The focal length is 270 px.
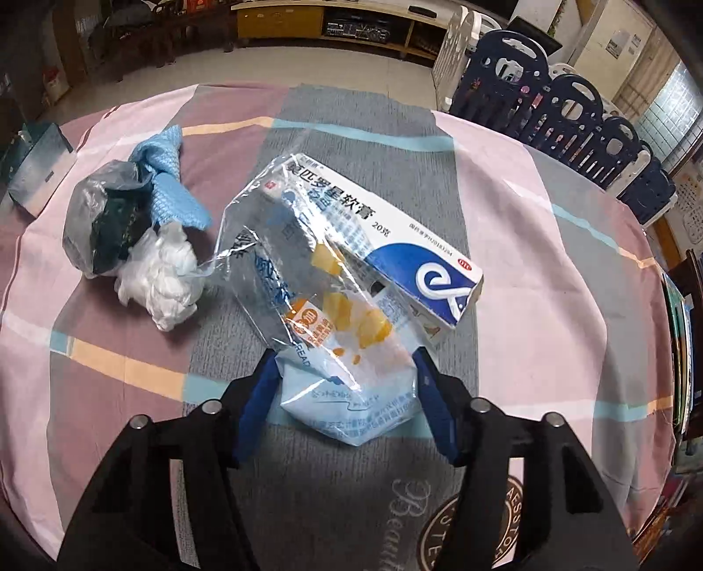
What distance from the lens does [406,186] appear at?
0.178m

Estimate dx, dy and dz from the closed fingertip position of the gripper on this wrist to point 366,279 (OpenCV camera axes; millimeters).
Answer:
(7, -39, 1)

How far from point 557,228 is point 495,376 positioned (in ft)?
0.539

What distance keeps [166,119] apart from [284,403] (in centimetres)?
28.3

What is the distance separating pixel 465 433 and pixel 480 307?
9.7 cm

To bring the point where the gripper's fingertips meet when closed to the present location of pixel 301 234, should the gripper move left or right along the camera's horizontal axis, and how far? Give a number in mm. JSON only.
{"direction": "left", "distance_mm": 23}

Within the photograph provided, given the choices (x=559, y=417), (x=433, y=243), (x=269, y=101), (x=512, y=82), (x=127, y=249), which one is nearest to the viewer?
(x=559, y=417)

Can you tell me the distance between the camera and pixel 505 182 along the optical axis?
19.2cm

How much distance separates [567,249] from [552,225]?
0.026 metres

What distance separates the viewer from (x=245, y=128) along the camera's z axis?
18.7 centimetres

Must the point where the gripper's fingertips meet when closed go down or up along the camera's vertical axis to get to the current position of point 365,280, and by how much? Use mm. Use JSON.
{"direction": "up", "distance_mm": 39}

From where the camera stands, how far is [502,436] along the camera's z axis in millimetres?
60

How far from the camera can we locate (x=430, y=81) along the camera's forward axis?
1.275 metres

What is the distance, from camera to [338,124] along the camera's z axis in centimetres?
19.9

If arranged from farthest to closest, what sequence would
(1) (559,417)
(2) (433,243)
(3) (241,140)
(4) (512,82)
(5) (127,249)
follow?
(4) (512,82), (3) (241,140), (2) (433,243), (5) (127,249), (1) (559,417)

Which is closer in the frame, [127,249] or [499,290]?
[127,249]

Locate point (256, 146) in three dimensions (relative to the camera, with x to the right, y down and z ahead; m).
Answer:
(-0.070, -0.105, 0.178)

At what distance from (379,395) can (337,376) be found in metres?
0.019

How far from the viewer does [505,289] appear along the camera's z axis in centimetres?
15.5

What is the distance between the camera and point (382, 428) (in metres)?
0.106

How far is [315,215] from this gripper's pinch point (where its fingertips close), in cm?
7.4

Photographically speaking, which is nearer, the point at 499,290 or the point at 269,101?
the point at 499,290

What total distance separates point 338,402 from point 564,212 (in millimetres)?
281

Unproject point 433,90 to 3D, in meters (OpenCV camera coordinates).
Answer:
(0.497, -1.133, 1.221)

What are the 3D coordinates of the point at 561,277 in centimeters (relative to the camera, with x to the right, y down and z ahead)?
(16.0, -0.6, 15.7)

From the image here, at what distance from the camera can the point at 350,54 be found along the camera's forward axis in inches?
51.71

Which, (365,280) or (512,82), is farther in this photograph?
(512,82)
